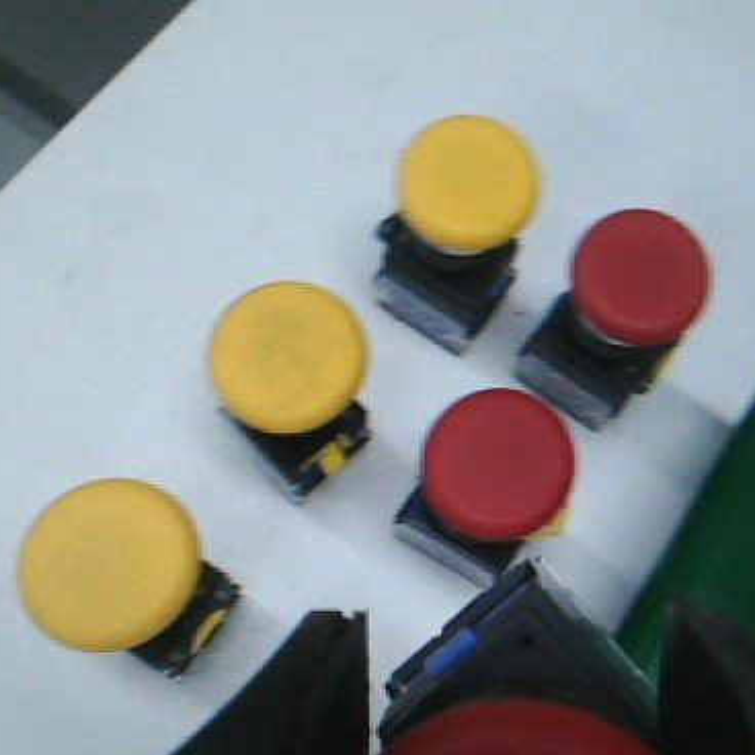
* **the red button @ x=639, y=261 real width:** 3.6 centimeters
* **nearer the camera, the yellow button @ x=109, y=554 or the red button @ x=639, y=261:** the yellow button
